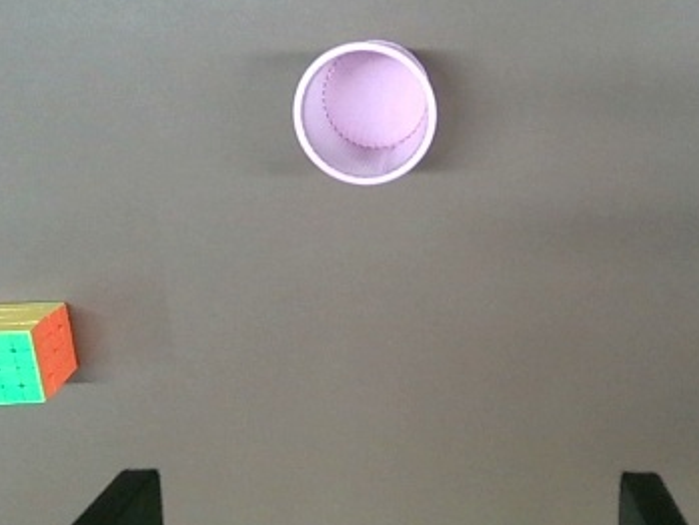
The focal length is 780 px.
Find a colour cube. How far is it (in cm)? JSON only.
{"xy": [17, 357], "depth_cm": 57.6}
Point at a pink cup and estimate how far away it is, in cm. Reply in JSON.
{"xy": [363, 99], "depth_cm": 57.4}
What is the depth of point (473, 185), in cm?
60.1
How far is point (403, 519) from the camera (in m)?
0.69
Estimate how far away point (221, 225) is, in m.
0.61
